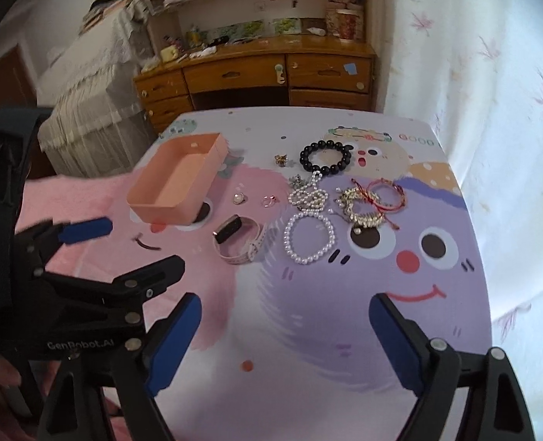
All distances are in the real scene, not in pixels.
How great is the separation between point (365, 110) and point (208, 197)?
0.82m

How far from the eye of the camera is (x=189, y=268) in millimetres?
297

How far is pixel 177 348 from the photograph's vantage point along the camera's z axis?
8.3cm

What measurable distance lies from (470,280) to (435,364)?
268 millimetres

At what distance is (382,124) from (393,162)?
13.9 centimetres

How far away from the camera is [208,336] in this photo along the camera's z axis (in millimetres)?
239

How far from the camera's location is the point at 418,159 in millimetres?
370

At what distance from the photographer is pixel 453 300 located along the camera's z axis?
21.5 cm

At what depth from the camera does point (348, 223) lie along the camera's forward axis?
0.31 m

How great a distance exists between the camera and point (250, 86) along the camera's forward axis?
91.5 cm

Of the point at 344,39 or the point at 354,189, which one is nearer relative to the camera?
the point at 354,189

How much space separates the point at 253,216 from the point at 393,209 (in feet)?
0.66

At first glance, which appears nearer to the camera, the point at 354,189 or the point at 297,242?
the point at 297,242

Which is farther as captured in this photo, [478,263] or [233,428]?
[478,263]

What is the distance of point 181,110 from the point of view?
1.09 meters

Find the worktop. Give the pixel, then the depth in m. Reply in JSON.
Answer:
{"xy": [304, 350], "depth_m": 0.218}

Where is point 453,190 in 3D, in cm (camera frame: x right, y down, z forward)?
(31.2, -5.7, 31.8)

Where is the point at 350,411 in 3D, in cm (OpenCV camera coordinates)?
(7.7, 19.2, 16.9)
